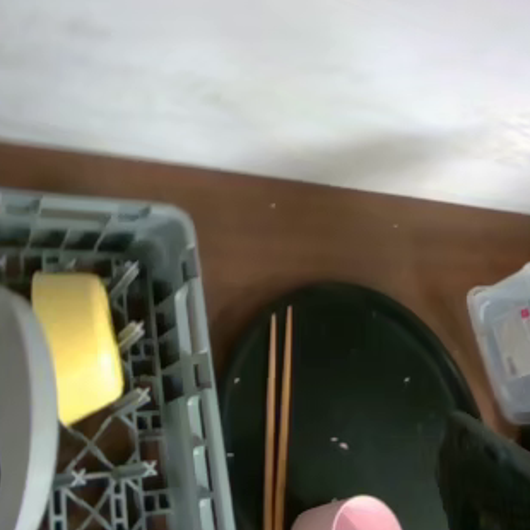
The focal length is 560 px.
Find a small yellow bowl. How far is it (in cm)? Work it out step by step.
Position in the image: (70, 301)
Edges: (63, 275), (95, 409)
Size in pixels = √((95 - 63)² + (409 - 275)²) = 138 px
Physical size ≈ 10.0 cm
Distance from the camera = focal length · physical size / size in pixels = 560 · 10.0 / 138 = 40.6 cm
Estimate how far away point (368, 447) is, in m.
0.605
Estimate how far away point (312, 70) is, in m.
0.540
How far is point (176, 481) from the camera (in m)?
0.472
